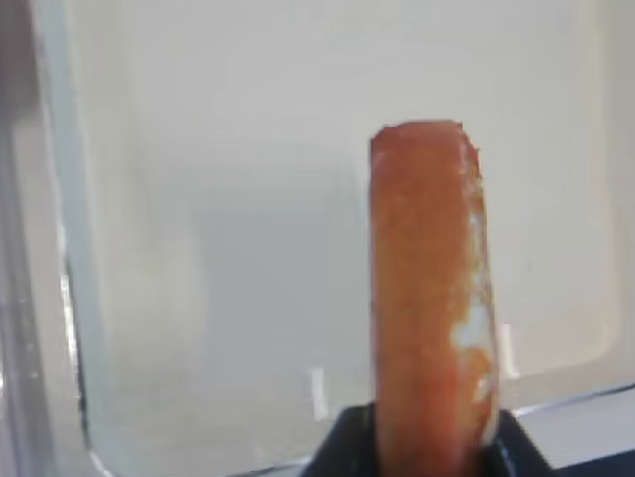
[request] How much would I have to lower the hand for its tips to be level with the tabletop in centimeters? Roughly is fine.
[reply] 19 cm
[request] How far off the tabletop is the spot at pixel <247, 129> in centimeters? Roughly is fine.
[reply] 0 cm
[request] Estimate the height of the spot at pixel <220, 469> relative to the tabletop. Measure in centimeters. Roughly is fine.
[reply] 2 cm
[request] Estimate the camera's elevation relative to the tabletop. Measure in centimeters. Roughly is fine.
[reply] 30 cm
